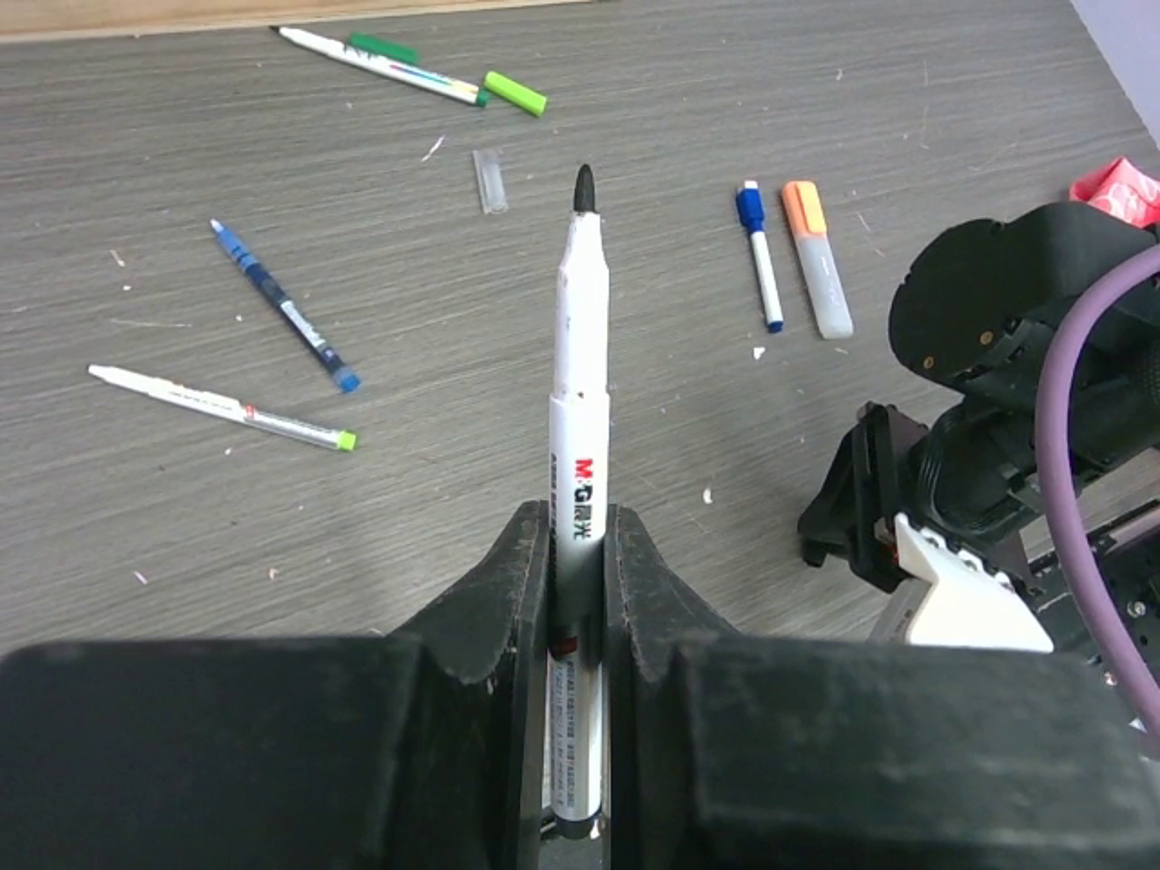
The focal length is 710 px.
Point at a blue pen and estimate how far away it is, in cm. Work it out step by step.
Location: (263, 281)
Opposite edges: (210, 220), (354, 388)
Size in the image = √((354 - 210)² + (388 - 220)²) = 221 px
Real size ≈ 12.1 cm
Distance from the camera = focal length × real size / size in the image = 710 × 12.1 / 221 = 38.9 cm
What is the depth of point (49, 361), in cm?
34.0
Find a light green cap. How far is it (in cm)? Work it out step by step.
Location: (497, 82)
Opposite edges: (485, 78), (545, 108)
Size in the image = √((545 - 485)² + (108 - 78)²) = 67 px
Real size ≈ 4.3 cm
Distance from the camera = focal length × real size / size in the image = 710 × 4.3 / 67 = 45.6 cm
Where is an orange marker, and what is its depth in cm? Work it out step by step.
Location: (800, 194)
Opposite edges: (796, 182), (838, 338)
Size in the image = √((838 - 796)² + (338 - 182)²) = 162 px
Real size ≈ 11.5 cm
Distance from the camera = focal length × real size / size in the image = 710 × 11.5 / 162 = 50.4 cm
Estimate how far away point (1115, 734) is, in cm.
3.2
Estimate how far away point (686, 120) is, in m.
0.503
